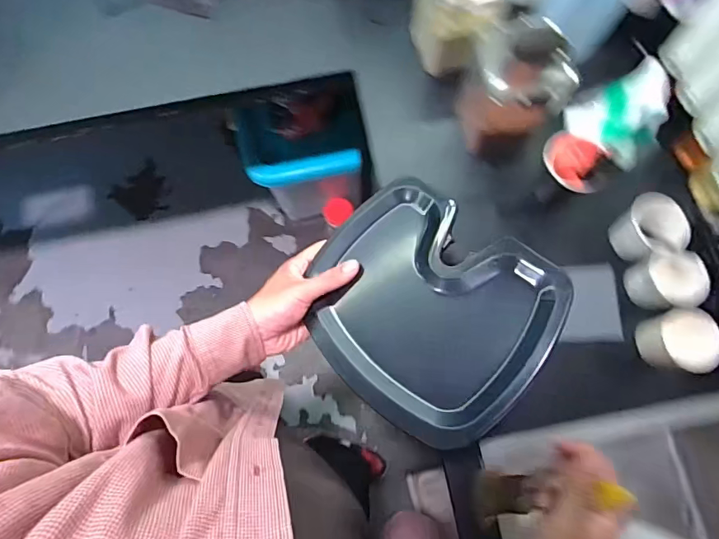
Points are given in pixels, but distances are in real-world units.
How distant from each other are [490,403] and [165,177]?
1652mm

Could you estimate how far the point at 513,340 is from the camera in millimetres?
391

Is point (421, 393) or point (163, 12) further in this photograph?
point (163, 12)

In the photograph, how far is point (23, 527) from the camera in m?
0.183

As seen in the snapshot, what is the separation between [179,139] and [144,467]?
5.393 ft

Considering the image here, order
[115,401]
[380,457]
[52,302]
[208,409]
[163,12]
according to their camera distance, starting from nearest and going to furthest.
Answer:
[115,401] → [208,409] → [163,12] → [380,457] → [52,302]

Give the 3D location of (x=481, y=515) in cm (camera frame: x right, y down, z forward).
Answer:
(13.6, 27.4, 51.1)

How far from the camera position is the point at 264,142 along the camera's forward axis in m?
1.212

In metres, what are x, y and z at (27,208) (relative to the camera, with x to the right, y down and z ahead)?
(-1.266, -0.231, 1.711)

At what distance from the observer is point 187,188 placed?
5.616ft

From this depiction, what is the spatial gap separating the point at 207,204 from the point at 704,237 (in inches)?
59.50

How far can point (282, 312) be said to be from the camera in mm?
453

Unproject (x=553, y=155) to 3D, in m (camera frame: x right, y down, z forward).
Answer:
(0.258, -0.152, 0.615)

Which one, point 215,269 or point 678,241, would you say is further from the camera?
point 215,269

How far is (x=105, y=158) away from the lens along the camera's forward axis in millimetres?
1712

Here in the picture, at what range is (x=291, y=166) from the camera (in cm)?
122.5

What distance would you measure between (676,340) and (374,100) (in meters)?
0.538

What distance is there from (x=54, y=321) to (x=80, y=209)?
433 mm

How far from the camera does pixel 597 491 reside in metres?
0.387

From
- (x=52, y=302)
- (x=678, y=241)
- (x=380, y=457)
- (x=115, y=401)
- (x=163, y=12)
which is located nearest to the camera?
(x=115, y=401)

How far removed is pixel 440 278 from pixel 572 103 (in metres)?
0.454

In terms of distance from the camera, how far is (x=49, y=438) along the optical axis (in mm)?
317

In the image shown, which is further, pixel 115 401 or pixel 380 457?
pixel 380 457
